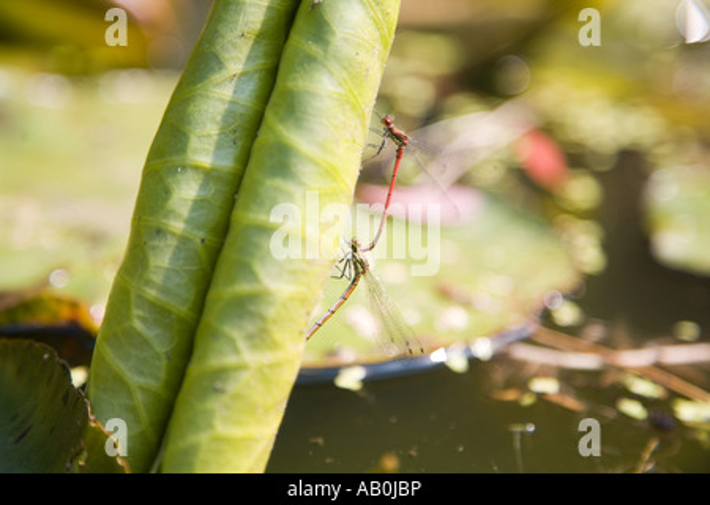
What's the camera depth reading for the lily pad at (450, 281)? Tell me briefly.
Close to 287 millimetres.

